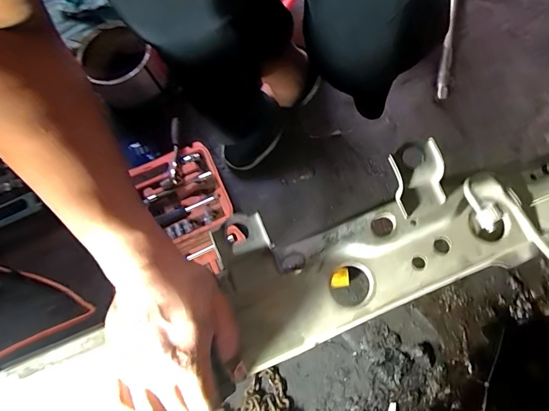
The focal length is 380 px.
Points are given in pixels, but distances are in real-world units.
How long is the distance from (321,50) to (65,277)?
702mm

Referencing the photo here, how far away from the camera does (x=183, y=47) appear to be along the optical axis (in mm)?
390

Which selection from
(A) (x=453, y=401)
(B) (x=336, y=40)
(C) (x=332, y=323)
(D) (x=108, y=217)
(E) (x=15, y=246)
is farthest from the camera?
(E) (x=15, y=246)

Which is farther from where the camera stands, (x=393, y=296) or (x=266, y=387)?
(x=266, y=387)

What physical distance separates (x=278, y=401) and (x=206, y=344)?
376mm

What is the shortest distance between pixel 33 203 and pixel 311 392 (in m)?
0.638

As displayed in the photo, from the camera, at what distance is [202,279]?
349mm

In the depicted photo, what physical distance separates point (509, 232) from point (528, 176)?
62mm

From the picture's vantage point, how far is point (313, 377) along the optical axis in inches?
25.40

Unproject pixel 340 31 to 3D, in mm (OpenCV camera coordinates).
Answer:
(76, -198, 425)

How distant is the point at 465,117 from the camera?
779 millimetres

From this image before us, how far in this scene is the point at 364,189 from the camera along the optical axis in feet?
2.471

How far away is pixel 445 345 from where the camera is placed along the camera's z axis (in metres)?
0.637

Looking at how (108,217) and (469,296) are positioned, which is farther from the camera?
(469,296)

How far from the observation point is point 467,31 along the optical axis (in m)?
0.813

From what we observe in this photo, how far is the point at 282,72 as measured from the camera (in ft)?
2.157

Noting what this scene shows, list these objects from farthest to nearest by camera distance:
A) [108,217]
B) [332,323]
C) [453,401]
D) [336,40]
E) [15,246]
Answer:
[15,246] → [453,401] → [336,40] → [332,323] → [108,217]

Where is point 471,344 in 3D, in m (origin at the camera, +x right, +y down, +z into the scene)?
(0.348, 0.245, 0.639)

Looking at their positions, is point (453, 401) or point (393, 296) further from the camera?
point (453, 401)

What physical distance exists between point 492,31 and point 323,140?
460 millimetres

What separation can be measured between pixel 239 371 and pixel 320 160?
1.697 feet

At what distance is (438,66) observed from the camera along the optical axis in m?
0.796

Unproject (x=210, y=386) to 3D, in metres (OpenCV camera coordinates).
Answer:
(-0.053, 0.152, 0.321)
